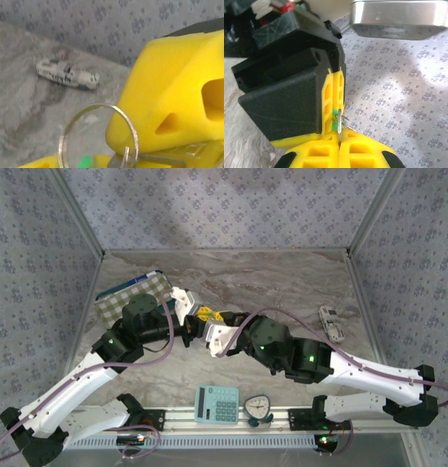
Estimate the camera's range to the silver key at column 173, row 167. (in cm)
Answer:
That's 6.6 cm.
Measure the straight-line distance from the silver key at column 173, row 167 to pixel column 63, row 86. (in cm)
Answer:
It's about 57.8 cm.
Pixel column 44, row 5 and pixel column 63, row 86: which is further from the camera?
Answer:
Pixel column 44, row 5 is farther.
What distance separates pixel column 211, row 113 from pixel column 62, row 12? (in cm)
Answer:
Roughly 78.1 cm.
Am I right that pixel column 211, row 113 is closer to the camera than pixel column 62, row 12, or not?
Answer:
Yes.
